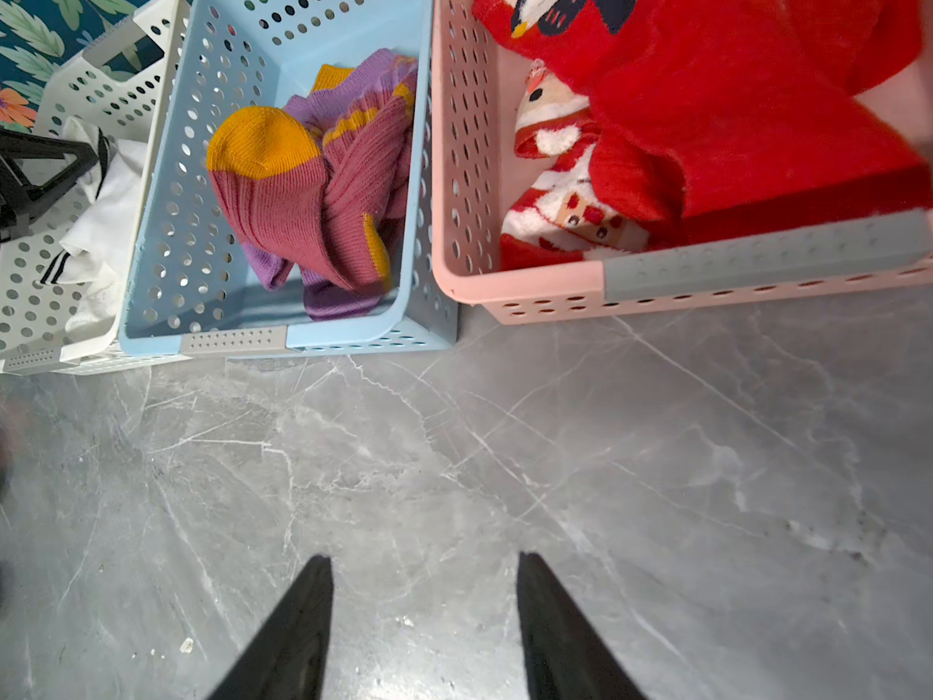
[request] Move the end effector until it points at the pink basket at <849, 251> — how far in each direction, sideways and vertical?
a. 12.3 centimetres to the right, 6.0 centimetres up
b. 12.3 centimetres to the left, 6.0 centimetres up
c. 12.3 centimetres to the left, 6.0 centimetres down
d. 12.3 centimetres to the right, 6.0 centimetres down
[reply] a.
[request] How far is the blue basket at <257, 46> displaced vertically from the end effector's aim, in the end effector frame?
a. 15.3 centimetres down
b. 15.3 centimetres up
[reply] b.
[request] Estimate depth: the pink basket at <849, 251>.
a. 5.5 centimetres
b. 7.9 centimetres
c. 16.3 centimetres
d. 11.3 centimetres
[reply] d.
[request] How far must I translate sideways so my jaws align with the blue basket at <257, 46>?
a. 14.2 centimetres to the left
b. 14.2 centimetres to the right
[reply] a.
